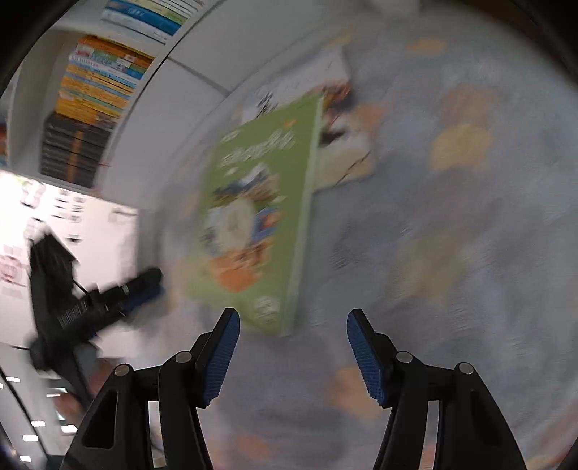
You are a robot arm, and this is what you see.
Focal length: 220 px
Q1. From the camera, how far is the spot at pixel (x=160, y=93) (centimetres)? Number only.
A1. 32.1

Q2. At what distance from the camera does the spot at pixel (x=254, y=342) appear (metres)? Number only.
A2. 0.181

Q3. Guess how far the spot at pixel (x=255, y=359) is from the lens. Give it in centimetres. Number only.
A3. 17.8

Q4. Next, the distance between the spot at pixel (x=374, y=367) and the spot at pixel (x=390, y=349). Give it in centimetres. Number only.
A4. 1.1

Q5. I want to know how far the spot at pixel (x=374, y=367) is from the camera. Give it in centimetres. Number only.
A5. 7.2

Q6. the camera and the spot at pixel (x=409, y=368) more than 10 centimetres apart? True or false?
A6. False.

